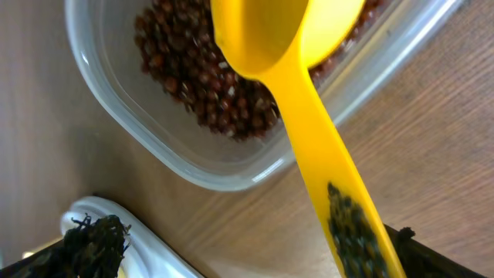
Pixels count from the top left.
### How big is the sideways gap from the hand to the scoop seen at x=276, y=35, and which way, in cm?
1.3 cm right

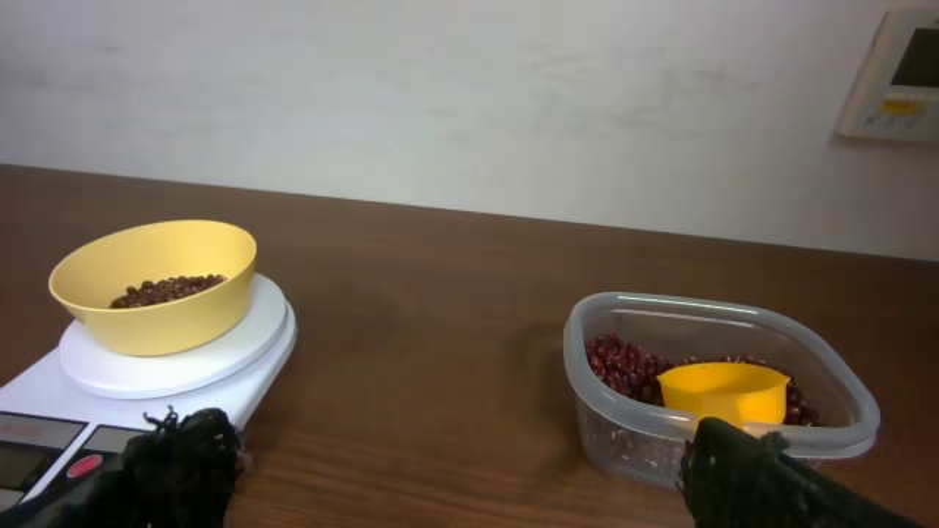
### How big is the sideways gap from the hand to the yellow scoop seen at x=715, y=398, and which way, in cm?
12.7 cm right

